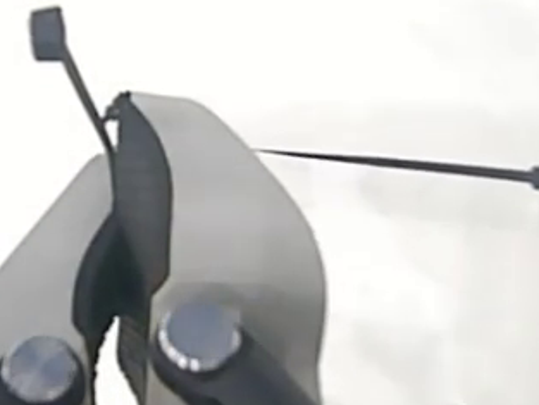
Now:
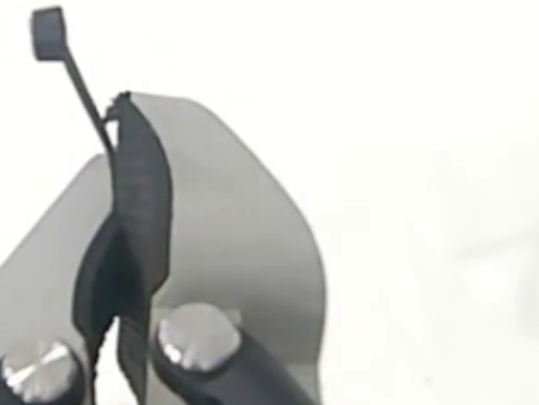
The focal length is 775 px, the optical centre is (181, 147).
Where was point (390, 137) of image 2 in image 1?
out of view
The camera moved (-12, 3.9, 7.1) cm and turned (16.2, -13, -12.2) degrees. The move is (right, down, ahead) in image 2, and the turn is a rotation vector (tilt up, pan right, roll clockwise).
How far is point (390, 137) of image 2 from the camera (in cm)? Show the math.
Same point in image 1: out of view, so can't triangulate
Depth by eye: about 27.0 cm
